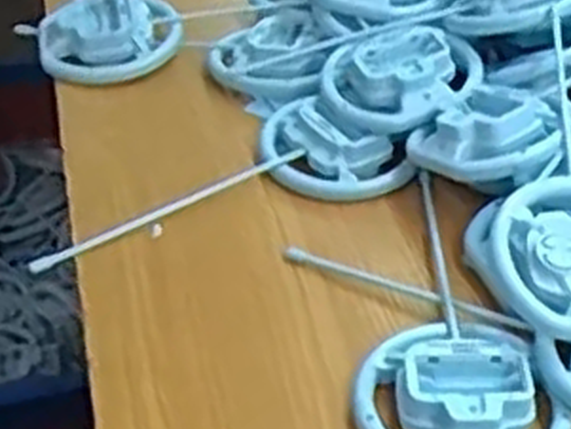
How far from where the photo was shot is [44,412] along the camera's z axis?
1064 mm

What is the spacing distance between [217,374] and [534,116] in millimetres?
243

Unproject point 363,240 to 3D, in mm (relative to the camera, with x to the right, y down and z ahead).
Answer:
(49, 16, 663)

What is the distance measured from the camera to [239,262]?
62.3 cm

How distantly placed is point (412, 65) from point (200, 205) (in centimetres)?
16.5

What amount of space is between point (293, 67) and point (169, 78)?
103 mm

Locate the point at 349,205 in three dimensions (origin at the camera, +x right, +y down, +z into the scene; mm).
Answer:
(41, -5, 675)

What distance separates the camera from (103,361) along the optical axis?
1.833 ft

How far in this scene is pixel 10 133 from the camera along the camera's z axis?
157.4cm

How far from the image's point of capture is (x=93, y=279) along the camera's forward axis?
1.992ft

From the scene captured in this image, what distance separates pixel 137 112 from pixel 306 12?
0.489 feet

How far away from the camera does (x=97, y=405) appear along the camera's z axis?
53.6cm

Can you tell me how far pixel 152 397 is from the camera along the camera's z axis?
536 millimetres

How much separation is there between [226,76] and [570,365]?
34.8 centimetres

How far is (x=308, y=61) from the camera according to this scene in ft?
2.517

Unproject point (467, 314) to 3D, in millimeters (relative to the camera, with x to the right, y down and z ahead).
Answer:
(98, 54, 565)

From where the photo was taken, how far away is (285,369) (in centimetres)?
55.9

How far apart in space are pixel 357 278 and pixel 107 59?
0.958 feet
